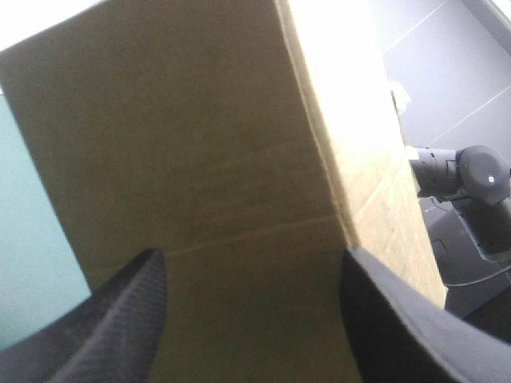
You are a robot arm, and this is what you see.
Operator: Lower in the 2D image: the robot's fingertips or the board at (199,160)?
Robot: the robot's fingertips
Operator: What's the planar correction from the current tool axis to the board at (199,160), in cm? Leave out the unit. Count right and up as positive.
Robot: -1.8, 3.1
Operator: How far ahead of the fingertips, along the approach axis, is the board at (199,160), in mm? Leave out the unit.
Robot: 18
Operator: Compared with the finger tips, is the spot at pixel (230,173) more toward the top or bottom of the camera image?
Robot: top
